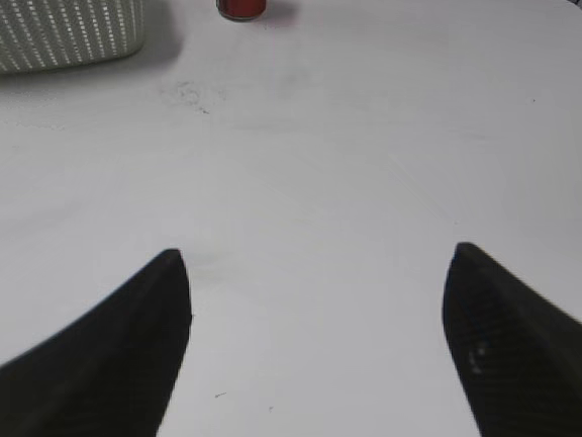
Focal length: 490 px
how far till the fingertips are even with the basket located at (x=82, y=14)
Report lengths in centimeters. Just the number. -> 35.1
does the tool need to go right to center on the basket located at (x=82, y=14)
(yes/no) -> No
